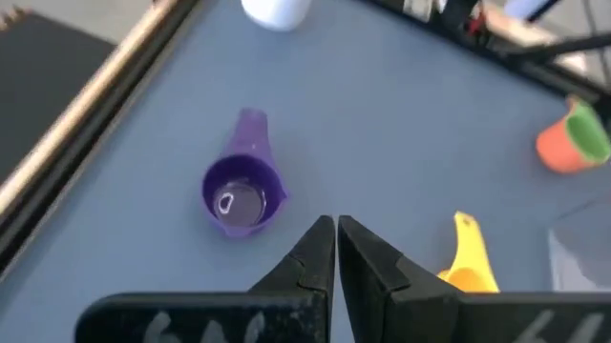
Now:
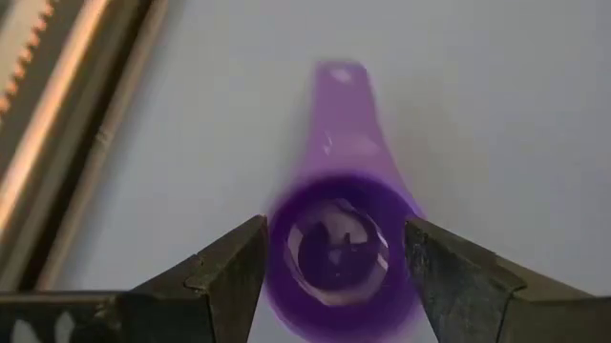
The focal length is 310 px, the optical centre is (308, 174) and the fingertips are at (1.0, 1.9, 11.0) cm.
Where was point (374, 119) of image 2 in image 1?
[267, 141]
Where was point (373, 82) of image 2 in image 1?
[270, 125]
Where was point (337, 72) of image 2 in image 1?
[252, 115]
